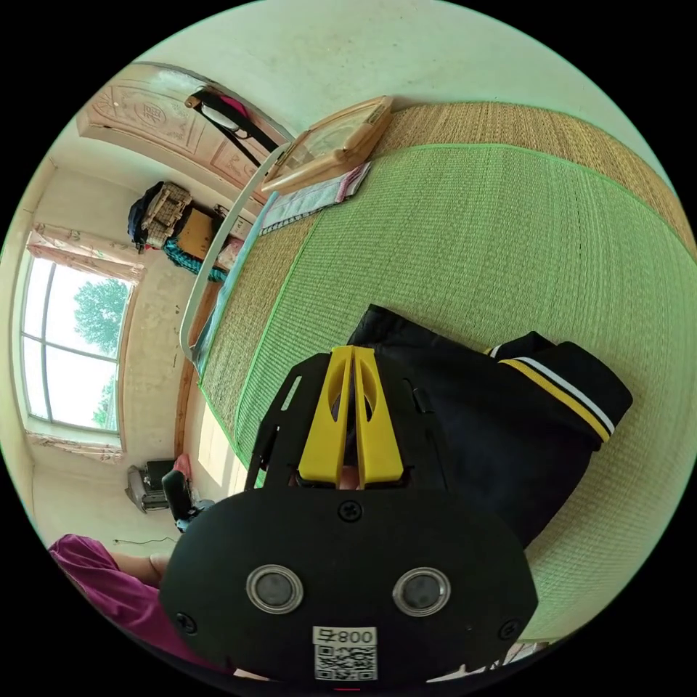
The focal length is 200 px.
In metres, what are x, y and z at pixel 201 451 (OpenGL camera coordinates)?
(-1.612, -1.074, -1.747)

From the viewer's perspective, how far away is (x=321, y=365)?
0.335ft

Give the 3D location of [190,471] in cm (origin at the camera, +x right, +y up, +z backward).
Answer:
(-210.6, -157.8, -195.7)

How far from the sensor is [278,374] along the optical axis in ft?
1.038

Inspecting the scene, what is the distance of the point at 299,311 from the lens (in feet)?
1.034

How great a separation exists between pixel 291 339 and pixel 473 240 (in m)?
0.285

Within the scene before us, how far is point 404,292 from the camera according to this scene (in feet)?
0.727

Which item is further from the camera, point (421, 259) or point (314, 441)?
point (421, 259)

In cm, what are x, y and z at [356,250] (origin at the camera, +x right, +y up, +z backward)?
(1.4, 15.2, -27.3)

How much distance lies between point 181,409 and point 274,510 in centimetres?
310.0

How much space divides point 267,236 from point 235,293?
172 millimetres

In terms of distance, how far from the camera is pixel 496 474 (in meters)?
0.122

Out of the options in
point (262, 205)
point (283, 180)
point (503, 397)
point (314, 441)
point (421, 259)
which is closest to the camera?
point (314, 441)

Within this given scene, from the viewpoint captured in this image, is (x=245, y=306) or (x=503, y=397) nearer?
(x=503, y=397)

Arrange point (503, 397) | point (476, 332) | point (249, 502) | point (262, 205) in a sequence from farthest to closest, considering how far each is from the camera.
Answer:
1. point (262, 205)
2. point (476, 332)
3. point (503, 397)
4. point (249, 502)

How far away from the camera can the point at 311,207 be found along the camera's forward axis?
0.341 m

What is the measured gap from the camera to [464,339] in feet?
0.586

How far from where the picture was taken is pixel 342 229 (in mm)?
298

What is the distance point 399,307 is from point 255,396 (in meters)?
0.285

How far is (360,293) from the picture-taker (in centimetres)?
25.6

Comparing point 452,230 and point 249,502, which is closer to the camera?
point 249,502

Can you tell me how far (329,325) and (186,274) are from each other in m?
2.419

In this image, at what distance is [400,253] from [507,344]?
164 mm
